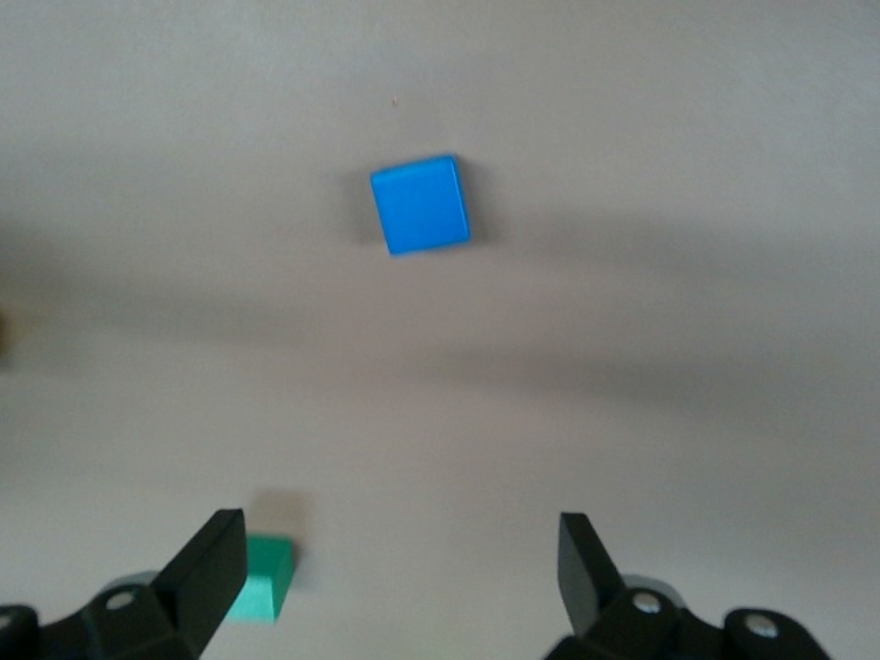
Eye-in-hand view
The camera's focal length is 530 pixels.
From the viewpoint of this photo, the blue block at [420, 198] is 30.9 centimetres away.
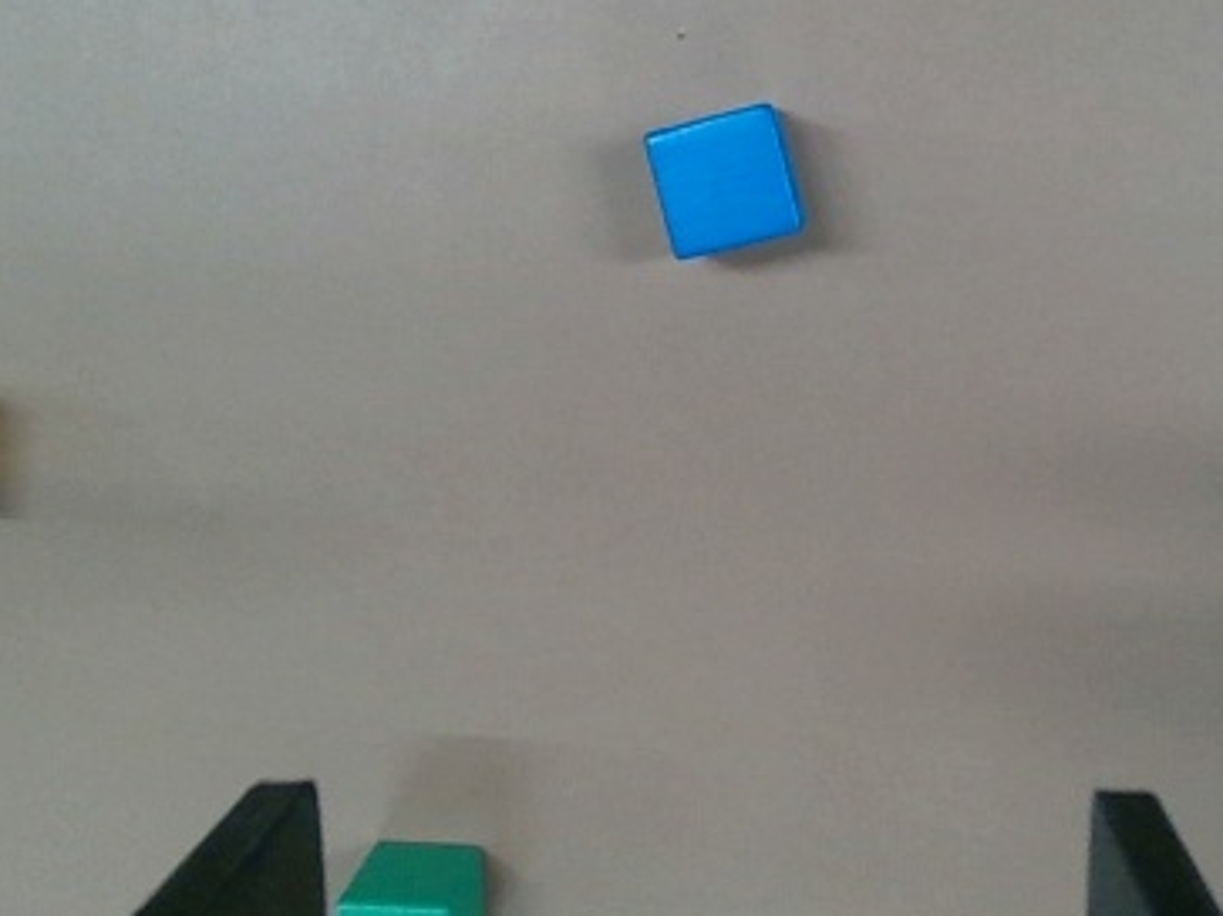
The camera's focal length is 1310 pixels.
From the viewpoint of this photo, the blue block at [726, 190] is 48.9 centimetres away.
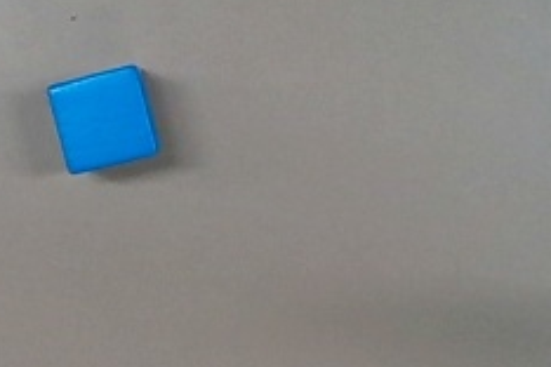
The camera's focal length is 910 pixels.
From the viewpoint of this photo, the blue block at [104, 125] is 48.9 centimetres away.
